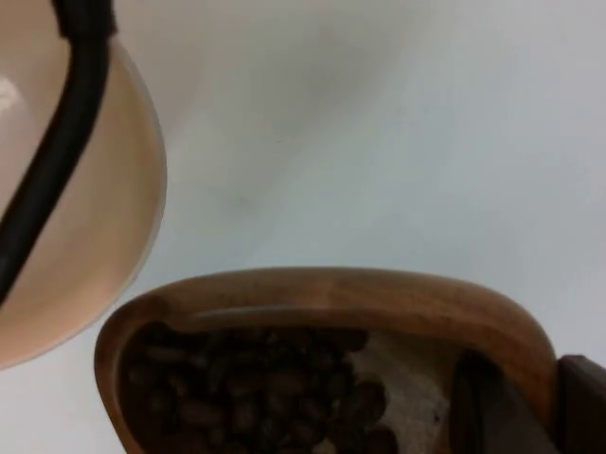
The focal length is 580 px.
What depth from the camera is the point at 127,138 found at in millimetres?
215

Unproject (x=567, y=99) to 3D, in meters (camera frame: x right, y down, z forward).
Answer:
(0.176, -0.096, 0.387)

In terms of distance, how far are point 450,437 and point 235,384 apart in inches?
1.91

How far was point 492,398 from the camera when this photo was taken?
0.098 meters

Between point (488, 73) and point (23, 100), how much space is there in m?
0.265

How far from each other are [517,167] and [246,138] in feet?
0.604

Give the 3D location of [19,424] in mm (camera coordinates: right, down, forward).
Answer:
(-146, 94, 301)

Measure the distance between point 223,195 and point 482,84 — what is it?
177mm

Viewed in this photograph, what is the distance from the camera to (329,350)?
0.133 meters

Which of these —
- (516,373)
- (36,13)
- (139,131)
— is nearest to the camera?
(516,373)

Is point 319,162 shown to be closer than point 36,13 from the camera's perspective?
No

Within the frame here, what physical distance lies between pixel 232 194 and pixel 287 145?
42 millimetres

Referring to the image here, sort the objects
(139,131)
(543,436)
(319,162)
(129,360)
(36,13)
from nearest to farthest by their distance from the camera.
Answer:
(543,436) < (129,360) < (139,131) < (36,13) < (319,162)

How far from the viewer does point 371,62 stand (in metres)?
0.335

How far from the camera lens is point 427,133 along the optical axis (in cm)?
35.5

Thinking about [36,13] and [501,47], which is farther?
[501,47]

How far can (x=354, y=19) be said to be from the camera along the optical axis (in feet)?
1.072

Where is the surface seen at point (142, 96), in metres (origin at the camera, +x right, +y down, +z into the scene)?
(-0.054, -0.050, 0.198)

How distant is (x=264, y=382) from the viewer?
0.440 ft

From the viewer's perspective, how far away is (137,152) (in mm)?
214

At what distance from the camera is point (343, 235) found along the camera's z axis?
1.140 feet

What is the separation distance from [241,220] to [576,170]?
0.237 m

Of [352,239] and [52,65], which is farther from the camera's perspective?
[352,239]
